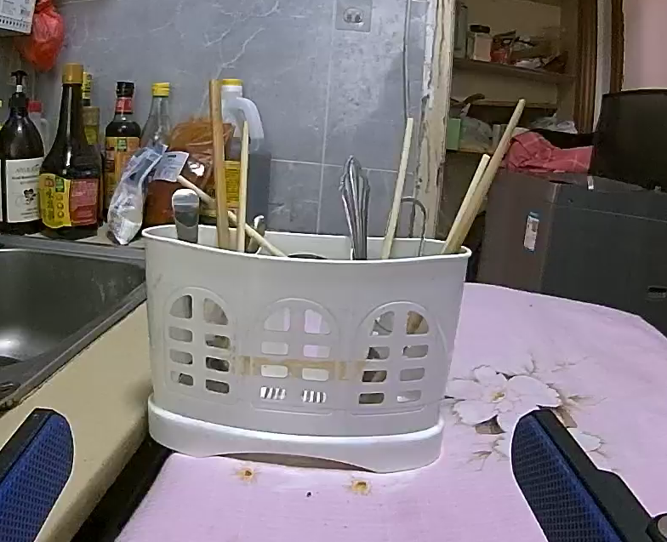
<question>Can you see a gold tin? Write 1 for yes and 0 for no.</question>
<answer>0</answer>
